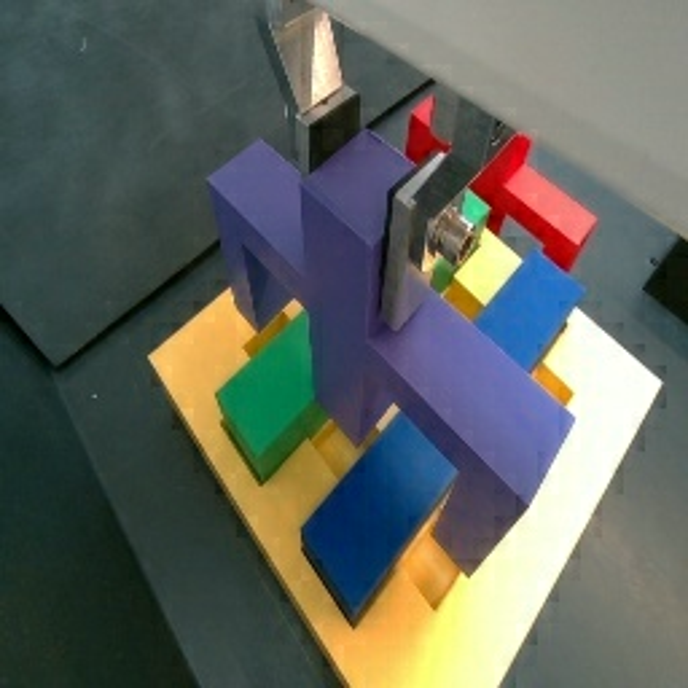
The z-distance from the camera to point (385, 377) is 14.8 centimeters.
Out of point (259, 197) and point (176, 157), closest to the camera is point (259, 197).
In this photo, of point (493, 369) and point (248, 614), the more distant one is point (248, 614).
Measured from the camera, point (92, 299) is 32.1 centimeters away.
